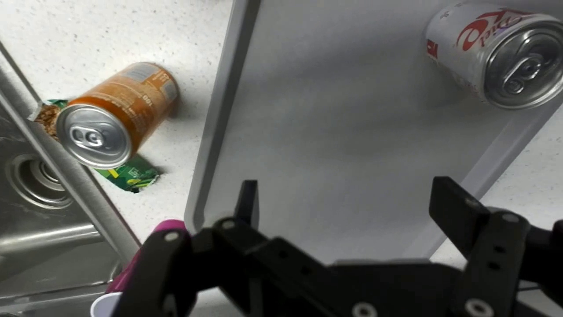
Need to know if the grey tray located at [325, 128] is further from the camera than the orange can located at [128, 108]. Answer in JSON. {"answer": true}
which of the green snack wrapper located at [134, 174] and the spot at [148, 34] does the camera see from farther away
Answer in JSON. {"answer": "green snack wrapper located at [134, 174]"}
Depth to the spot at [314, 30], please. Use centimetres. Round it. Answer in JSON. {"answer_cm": 29}
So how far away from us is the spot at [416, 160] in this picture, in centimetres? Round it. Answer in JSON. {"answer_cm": 35}
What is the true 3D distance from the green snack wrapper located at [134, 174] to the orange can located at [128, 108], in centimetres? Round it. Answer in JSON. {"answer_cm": 13}
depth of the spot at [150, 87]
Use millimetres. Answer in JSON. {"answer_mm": 268}
